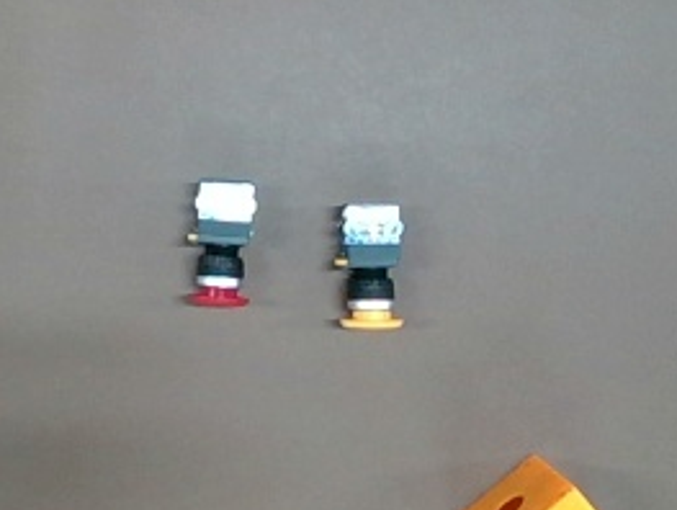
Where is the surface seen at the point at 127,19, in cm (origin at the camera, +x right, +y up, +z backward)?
(-13.4, 14.9, -61.2)

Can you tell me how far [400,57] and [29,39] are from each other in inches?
9.26

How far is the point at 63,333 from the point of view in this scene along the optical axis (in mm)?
620

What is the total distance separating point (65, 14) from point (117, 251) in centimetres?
15.4

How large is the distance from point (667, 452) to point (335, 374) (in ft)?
0.721

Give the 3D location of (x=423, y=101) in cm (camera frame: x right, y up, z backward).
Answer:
(5.2, 9.8, -64.2)

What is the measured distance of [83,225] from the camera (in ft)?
2.024

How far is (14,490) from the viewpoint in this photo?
62.2 centimetres

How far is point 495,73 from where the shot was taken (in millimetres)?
647

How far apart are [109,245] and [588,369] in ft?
1.036

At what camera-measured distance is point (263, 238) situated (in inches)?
24.94

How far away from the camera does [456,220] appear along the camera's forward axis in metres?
0.650

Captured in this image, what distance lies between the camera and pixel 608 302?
66.7 cm

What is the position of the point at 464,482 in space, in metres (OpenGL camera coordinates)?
(0.078, -0.145, -0.663)

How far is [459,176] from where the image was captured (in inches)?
25.52

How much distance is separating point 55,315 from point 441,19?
0.309 meters

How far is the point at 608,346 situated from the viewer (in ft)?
2.195

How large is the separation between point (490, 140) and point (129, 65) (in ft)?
0.767
